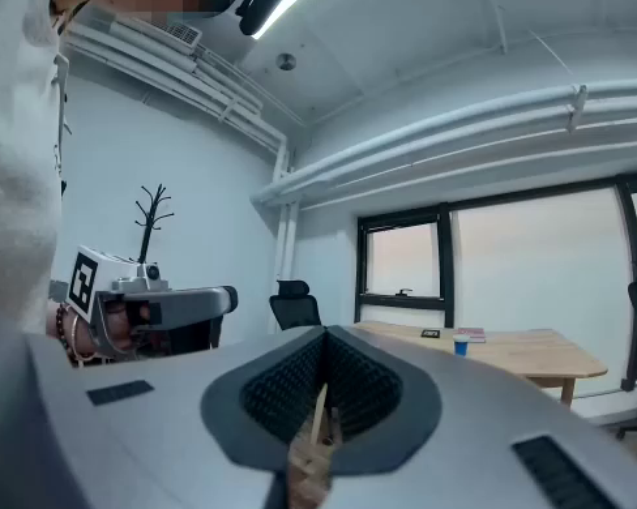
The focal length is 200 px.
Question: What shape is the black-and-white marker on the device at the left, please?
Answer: Roughly square.

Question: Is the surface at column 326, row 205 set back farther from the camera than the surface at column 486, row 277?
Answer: yep

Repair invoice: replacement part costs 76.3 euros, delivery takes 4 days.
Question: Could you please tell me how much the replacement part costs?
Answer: The replacement part costs 76.3 euros.

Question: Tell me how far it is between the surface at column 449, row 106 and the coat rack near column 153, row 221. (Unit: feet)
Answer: 9.4 feet

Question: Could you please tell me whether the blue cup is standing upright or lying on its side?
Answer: The blue cup is standing upright.

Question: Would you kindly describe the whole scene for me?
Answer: This is a pale-walled room with white pipes running along the upper walls and a dark-framed window on the right. A wooden table with a few small items stands near the window, with a black office chair and a black coat rack further left. A grey gripper fills the foreground, and a hand is holding a similar device at the left.

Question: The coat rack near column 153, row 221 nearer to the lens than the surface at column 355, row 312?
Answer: yep

